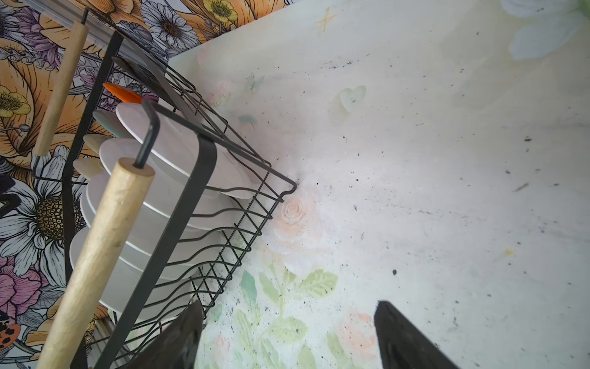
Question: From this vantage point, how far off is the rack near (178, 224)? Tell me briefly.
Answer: The rack near (178, 224) has a depth from the camera of 16.3 cm.

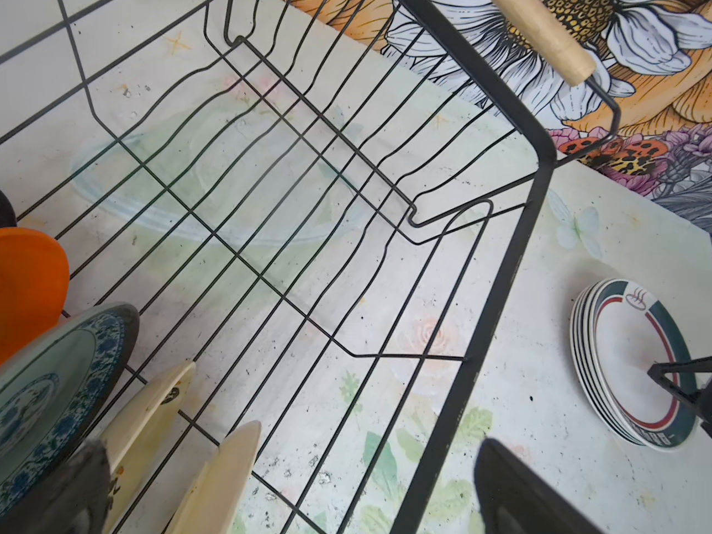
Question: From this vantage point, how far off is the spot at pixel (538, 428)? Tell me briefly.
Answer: The spot at pixel (538, 428) has a depth from the camera of 45.0 cm.

